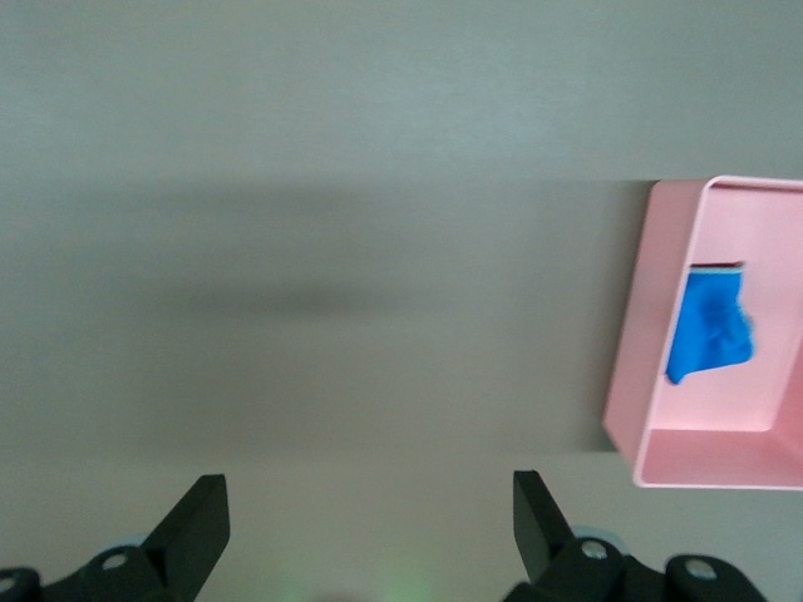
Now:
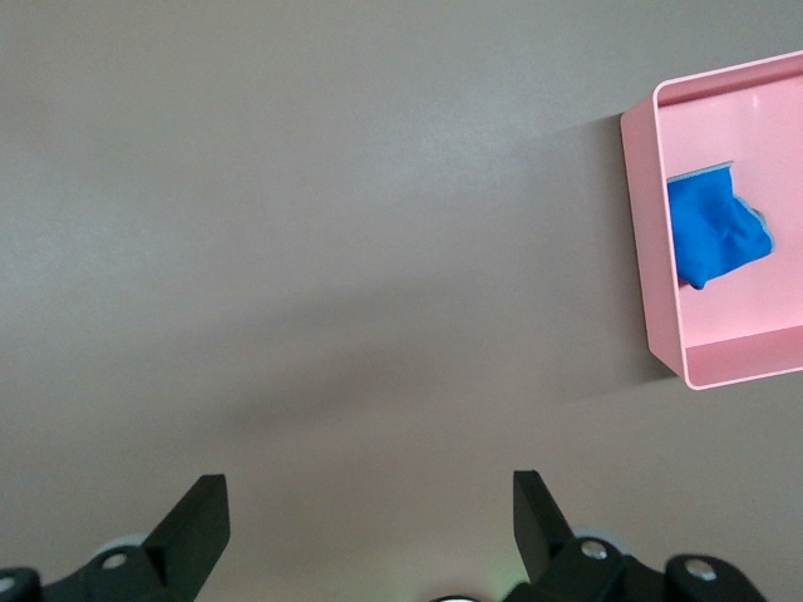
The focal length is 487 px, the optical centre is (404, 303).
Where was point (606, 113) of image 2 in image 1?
[641, 177]
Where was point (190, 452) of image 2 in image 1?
[89, 416]
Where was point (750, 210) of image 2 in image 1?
[744, 317]
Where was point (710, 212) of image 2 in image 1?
[708, 310]
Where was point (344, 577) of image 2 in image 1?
[235, 571]
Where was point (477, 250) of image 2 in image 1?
[463, 282]
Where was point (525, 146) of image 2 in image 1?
[547, 185]
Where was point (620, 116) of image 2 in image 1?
[653, 182]
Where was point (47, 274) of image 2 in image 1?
out of view
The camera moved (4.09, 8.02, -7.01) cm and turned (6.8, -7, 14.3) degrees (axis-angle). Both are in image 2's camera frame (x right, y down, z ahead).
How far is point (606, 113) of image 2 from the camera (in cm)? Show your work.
Match in image 1: (641, 177)
Lens distortion: small
Corrected for the turn = (641, 177) rotated by (-6.8, 7, -14.3) degrees = (676, 167)
Disparity in x = 676 - 606 = 70 px
Pixels from centre = 676 - 404 = 272 px
Depth = (focal length * move right - pixels from centre * move ahead) / disparity = (487 * 4.09 - 272 * (-7.01)) / 70 = (1991.83 - (-1906.72)) / 70 = 3898.55 / 70 = 55.7 cm
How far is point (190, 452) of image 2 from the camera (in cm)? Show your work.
Match in image 1: (89, 416)
Lens distortion: small
Corrected for the turn = (89, 416) rotated by (-6.8, 7, -14.3) degrees = (199, 536)
Disparity in y = 536 - 452 = 84 px
Pixels from centre = 536 - 303 = 233 px
Depth = (focal length * move down - pixels from centre * move ahead) / disparity = (487 * 8.02 - 233 * (-7.01)) / 84 = (3905.74 - (-1633.33)) / 84 = 5539.07 / 84 = 65.9 cm
